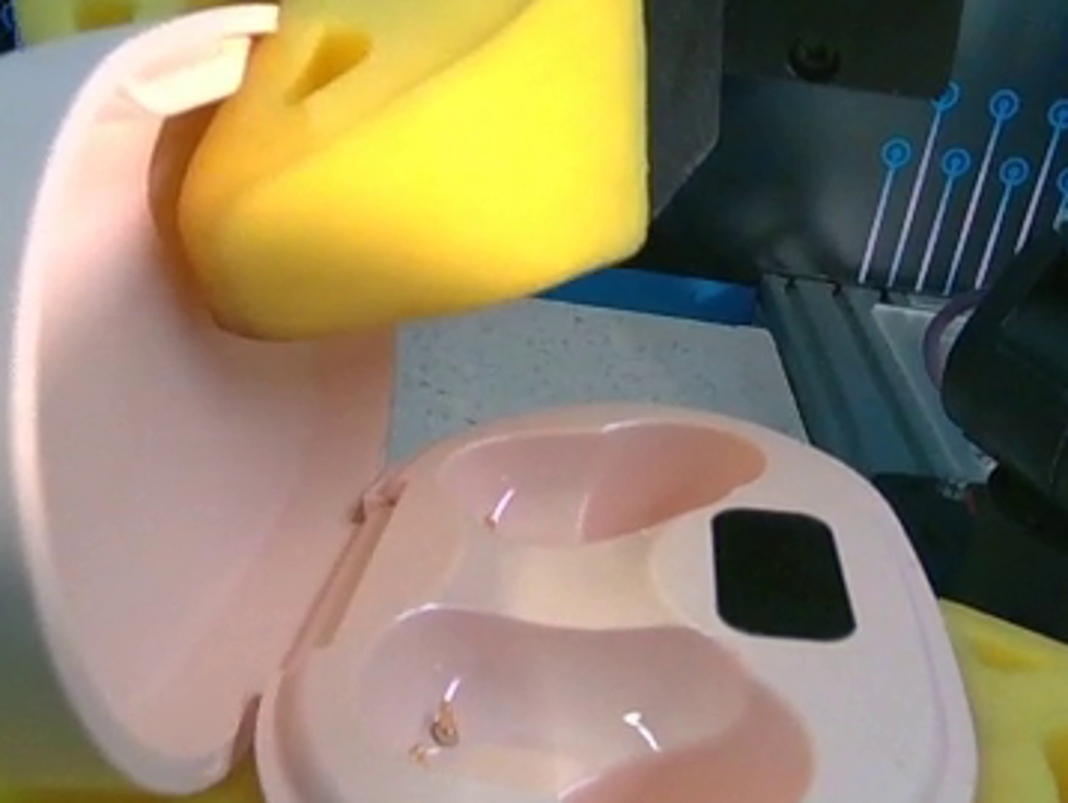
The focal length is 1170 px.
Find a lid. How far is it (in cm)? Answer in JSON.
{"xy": [105, 491], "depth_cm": 5.9}
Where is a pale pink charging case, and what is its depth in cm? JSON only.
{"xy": [523, 705], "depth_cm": 6.8}
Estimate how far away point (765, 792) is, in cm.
6.3
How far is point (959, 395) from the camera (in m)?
0.378
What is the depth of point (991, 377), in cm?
36.7
